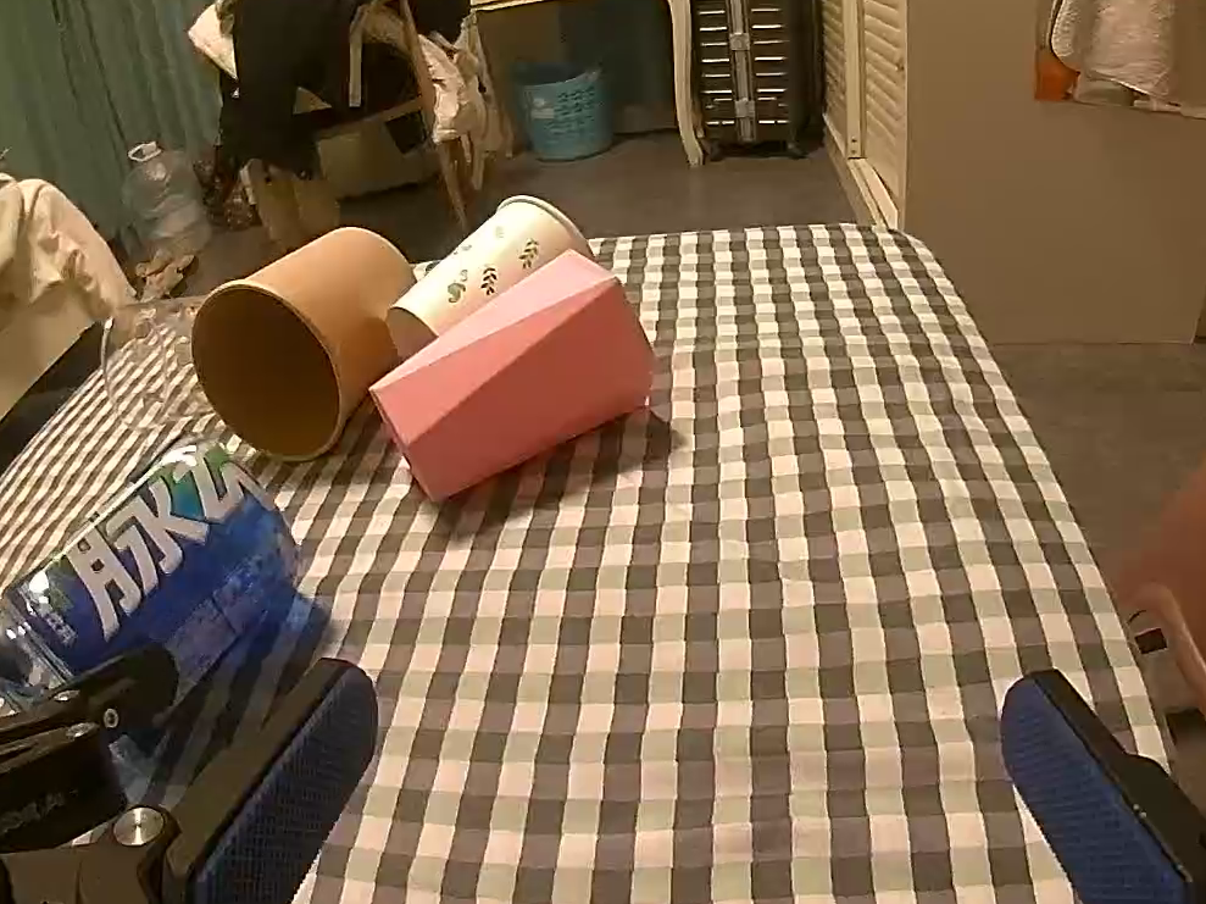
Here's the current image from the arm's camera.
If the brown paper cup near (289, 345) is the target, which direction of camera turn would worsen the aim, right or left? Answer in JSON. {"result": "right"}
If this picture were rotated 90 degrees counterclockwise, which of the blue plastic bottle near (194, 560) or the brown paper cup would be further left? Answer in JSON. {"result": "the brown paper cup"}
Suppose the blue plastic bottle near (194, 560) and the brown paper cup traded spots. Would the blue plastic bottle near (194, 560) then be nearer the camera than the brown paper cup? Answer in JSON. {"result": "no"}
If the robot grabbed at the view's centre and missed the blue plastic bottle near (194, 560), which way should the next attempt move, left or right? Answer in JSON. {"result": "left"}
If you stood in front of the camera looking at it, would the brown paper cup be on your left? Answer in JSON. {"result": "no"}
After rotating the image 180 degrees, would the blue plastic bottle near (194, 560) be shown lower than the brown paper cup? Answer in JSON. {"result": "no"}
